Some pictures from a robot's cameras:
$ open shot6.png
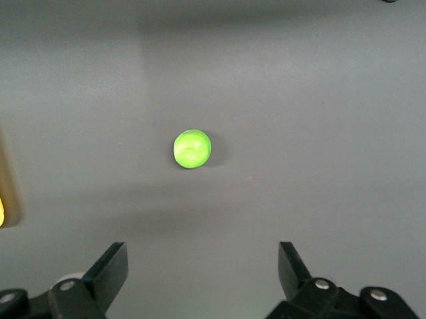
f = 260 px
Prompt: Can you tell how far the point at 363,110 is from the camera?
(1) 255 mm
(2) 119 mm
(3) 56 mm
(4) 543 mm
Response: 4

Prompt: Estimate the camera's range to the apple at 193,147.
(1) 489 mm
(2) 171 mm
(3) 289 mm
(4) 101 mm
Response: 1

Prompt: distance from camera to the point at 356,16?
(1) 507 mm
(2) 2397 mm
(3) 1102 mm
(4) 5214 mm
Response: 1

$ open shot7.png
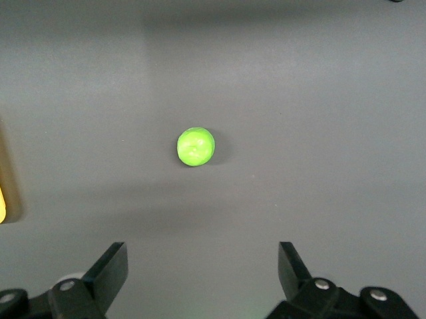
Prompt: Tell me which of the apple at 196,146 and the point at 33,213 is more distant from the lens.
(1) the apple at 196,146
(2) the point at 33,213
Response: 2

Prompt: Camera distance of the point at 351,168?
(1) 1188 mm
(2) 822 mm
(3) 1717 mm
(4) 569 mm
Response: 4

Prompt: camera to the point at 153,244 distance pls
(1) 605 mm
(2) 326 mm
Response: 1

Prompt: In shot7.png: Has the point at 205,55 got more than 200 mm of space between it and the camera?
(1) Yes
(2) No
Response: 1

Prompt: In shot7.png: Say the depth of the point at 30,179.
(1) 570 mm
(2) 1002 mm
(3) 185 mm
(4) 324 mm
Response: 1

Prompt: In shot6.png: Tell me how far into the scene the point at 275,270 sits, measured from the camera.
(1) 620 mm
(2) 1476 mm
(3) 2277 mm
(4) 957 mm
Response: 1

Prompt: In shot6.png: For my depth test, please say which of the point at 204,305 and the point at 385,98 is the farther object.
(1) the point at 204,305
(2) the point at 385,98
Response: 1

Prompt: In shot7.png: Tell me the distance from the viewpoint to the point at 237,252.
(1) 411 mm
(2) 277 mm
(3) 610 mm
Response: 3

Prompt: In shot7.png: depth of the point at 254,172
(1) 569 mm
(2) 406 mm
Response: 1

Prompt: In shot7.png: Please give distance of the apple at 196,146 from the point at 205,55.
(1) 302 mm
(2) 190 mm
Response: 2

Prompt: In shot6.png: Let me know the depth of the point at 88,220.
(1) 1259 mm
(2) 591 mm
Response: 2

